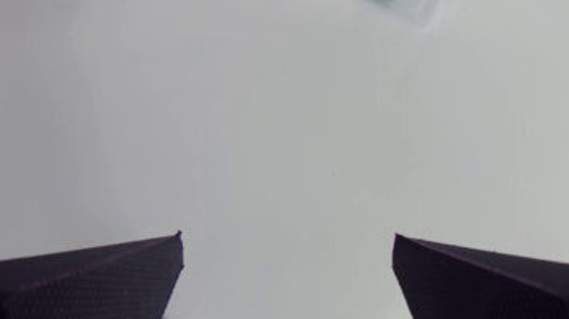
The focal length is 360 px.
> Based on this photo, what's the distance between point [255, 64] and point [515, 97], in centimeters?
approx 23.0 cm
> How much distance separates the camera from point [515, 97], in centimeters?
It's roughly 27.4 cm from the lens.
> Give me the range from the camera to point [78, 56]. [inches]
Somewhere near 10.3 in.
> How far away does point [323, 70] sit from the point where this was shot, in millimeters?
It's 267 mm away.
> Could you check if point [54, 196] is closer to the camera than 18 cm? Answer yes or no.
no
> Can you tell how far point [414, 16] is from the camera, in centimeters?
The camera is 26.6 cm from point [414, 16].
